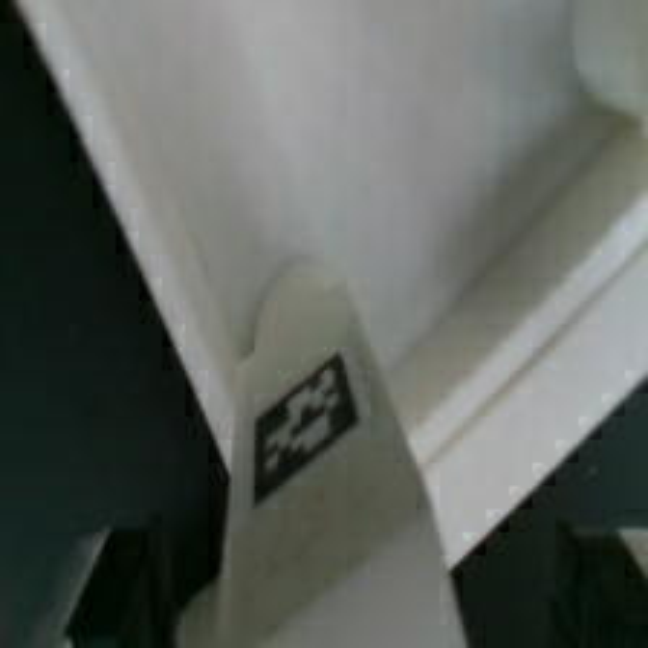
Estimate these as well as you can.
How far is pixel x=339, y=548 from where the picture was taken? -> approx. 7 cm
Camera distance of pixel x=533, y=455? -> approx. 13 cm
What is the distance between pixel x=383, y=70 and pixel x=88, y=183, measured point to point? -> approx. 9 cm
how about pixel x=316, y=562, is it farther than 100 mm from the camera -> no
